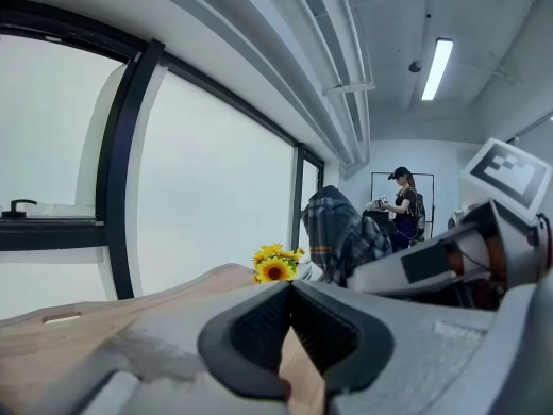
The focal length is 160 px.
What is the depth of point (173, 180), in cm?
77.1
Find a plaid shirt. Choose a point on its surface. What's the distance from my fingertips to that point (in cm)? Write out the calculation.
Where the fingertips would meet: at (295, 271), depth ≈ 11.0 cm
Plaid shirt: at (346, 241), depth ≈ 14.2 cm
Ahead = object depth - fingertip depth = 14.2 - 11.0 = 3.2 cm
Right of the fingertips ≈ 5.0 cm
Down from the fingertips ≈ -1.3 cm
Distance = √(ahead² + right² + down²) = √(3.2² + 5.0² + (-1.3)²) = 6.1 cm
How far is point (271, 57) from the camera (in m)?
0.870
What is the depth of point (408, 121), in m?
2.658
